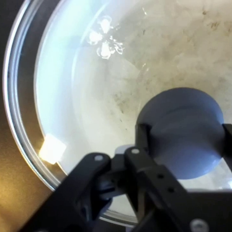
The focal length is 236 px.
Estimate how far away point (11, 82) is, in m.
0.183
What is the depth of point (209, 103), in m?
0.160
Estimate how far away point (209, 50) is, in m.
0.244
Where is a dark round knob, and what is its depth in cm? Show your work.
Location: (185, 161)
Edge pixels: (151, 98), (218, 162)
Size in pixels = √((218 − 151)² + (162 − 98)²) = 93 px
True size ≈ 6.1 cm
Depth = focal length × true size / size in pixels = 236 × 6.1 / 93 = 15.5 cm
